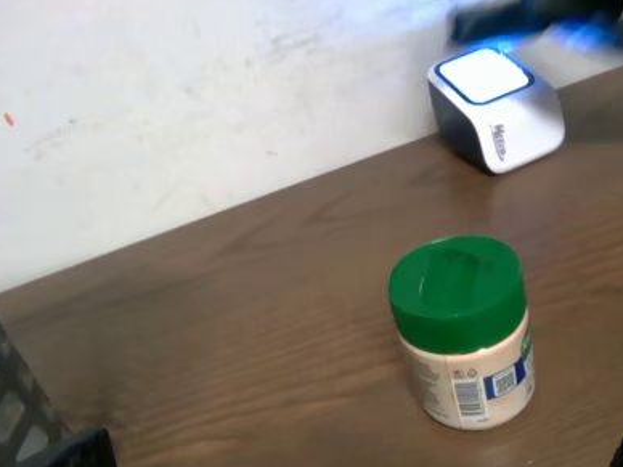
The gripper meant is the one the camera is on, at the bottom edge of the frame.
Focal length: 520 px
How far must the jaws travel forward to reach the level of the jar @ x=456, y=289, in millimeters? Return JSON. Answer: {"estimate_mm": 148}
Does the direction the gripper faces take it within 50 millimeters of the barcode @ x=468, y=387? Return JSON. Answer: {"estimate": false}
The jar, left or right of the fingertips, and how much, in millimeters? Return JSON. Use signs: + is left. Answer: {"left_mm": -47}
Estimate how much forward motion is left before the fingertips come level with the barcode @ x=468, y=387. Answer in millimeters. Return JSON. Answer: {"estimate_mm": 134}
